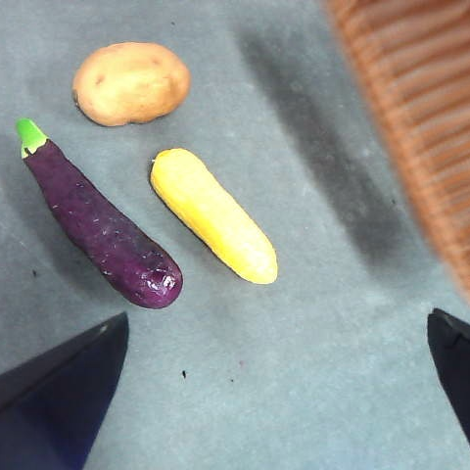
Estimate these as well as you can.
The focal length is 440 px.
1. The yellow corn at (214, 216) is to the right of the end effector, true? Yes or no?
No.
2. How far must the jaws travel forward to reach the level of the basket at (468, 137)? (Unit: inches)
Approximately 10.8 inches.
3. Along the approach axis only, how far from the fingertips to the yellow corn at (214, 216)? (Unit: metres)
Close to 0.208 metres.
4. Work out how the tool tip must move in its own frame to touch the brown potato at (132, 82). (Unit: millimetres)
The fingertips will meet the brown potato at (132, 82) after a gripper-frame move of 115 millimetres left, 62 millimetres up and 255 millimetres forward.
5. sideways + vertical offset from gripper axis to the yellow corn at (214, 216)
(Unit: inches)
The sideways and vertical offset from the gripper's axis to the yellow corn at (214, 216) is 1.9 inches left and 1.3 inches down.
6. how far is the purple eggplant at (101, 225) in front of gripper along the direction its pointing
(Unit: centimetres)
17.4 centimetres from the fingertips.
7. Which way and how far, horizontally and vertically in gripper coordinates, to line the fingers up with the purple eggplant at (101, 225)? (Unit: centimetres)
It's 12.2 centimetres left and 2.9 centimetres down in the gripper's frame.
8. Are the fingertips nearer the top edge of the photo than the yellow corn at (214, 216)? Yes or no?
No.
